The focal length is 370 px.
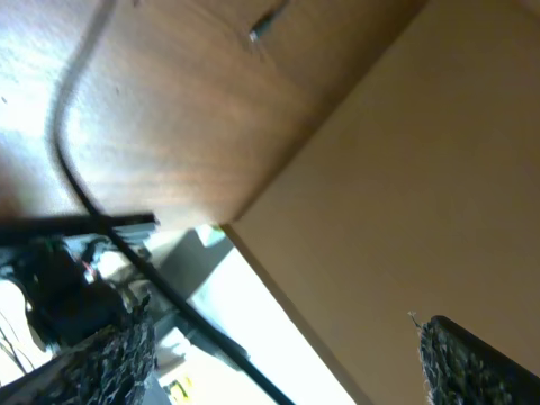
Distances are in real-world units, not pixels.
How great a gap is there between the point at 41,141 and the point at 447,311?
2.463 ft

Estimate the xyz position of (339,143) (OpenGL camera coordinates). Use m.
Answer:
(0.163, 0.138, -0.846)

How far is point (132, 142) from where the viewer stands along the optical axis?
0.471 metres

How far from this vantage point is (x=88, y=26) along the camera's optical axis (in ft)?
1.057

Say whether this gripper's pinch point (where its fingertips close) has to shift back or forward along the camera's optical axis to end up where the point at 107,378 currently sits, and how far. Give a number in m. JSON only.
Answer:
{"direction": "back", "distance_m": 0.018}

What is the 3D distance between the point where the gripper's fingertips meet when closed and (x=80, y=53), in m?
0.341

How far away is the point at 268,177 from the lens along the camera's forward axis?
0.884 metres

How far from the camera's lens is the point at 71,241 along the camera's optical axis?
48.9 centimetres

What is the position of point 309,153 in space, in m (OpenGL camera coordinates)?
(0.098, 0.118, -0.880)

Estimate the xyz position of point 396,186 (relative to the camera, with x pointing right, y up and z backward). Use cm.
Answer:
(27.9, 3.6, -78.4)

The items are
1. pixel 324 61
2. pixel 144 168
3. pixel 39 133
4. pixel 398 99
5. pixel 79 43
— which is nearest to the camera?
pixel 79 43

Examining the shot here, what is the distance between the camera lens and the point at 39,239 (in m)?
0.458

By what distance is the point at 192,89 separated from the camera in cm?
47.1

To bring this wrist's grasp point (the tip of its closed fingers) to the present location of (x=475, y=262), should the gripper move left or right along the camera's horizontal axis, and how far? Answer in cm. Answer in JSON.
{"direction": "right", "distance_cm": 41.1}

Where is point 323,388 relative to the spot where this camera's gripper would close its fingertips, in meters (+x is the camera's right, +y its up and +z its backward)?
(0.372, -1.271, -2.431)

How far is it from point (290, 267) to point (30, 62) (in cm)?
69.4

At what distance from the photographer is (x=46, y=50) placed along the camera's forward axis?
12.43 inches

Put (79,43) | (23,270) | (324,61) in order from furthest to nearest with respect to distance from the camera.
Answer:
(324,61), (23,270), (79,43)

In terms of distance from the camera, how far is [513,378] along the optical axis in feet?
0.203

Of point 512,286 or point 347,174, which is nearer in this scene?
point 512,286

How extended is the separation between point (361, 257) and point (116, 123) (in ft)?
1.927

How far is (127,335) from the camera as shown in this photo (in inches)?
3.34

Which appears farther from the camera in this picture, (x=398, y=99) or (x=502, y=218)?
(x=398, y=99)

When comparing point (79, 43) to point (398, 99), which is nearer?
point (79, 43)

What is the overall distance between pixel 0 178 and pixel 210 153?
0.976 feet

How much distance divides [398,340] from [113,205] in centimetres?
63.2

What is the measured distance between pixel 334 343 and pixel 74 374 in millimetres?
854
